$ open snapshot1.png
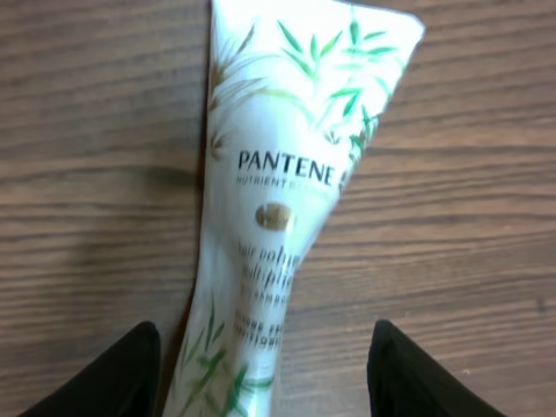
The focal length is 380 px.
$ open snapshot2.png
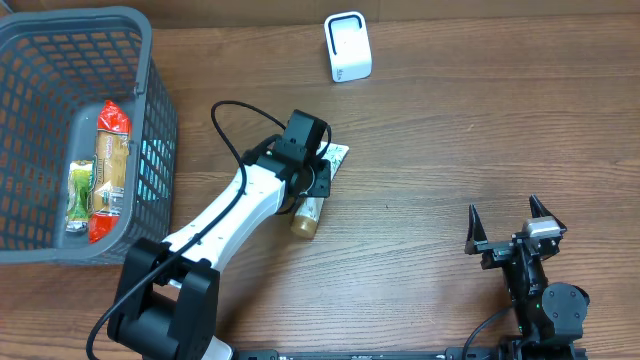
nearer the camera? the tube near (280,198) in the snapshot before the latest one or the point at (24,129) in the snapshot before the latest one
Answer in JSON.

{"value": "tube near (280,198) in the snapshot before the latest one"}

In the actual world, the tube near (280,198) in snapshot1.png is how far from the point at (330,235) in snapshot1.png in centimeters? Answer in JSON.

{"value_cm": 5.5}

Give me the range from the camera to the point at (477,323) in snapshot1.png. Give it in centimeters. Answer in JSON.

{"value_cm": 18.4}

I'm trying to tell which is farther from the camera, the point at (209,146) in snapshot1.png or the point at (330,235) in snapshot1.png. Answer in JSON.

{"value": "point at (330,235) in snapshot1.png"}

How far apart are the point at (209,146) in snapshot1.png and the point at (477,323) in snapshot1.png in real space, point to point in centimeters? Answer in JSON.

{"value_cm": 15.2}

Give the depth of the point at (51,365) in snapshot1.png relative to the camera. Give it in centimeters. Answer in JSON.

{"value_cm": 14.8}

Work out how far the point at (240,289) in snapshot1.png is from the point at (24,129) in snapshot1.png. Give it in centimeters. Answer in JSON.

{"value_cm": 10.2}

